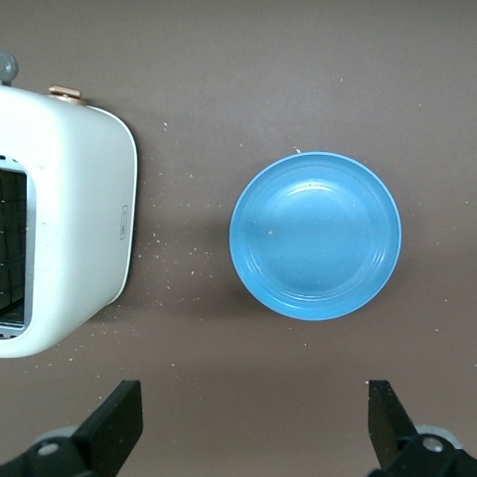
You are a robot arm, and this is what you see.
Prompt: With depth held fixed, what translation aligns the gripper with the toaster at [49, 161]? No need to be exact.
Response: 16 centimetres to the left, 11 centimetres up

Prompt: if the hand moves 25 centimetres straight ahead, does it still fall short of the toaster
(Y/N)
Response: N

